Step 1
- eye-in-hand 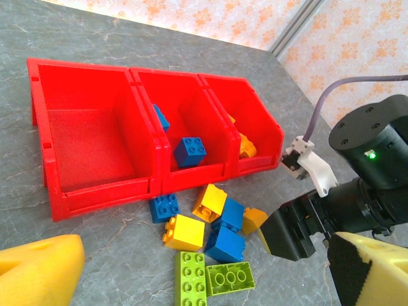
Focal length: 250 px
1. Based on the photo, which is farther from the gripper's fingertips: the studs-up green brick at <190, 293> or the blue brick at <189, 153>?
blue brick
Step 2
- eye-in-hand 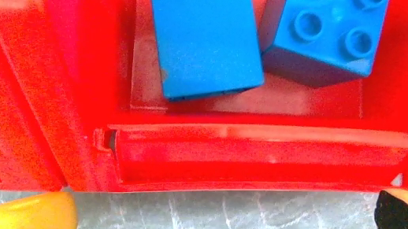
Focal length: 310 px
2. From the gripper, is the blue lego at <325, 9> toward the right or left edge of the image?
right
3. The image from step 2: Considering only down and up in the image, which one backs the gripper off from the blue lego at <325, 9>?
down
